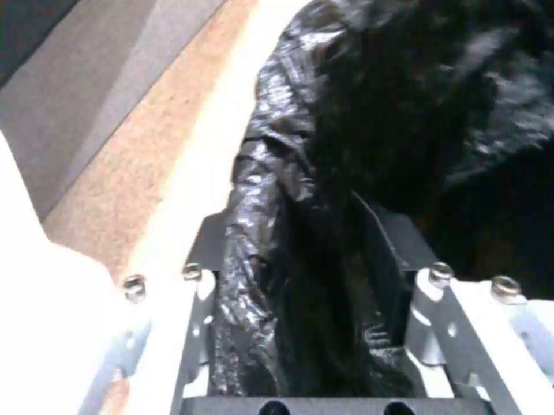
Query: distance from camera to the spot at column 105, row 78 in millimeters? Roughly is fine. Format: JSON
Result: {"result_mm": 444}
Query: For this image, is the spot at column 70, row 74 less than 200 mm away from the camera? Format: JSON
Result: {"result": false}
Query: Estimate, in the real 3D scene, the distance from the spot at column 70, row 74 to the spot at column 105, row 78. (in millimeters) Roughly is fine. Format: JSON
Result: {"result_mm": 49}
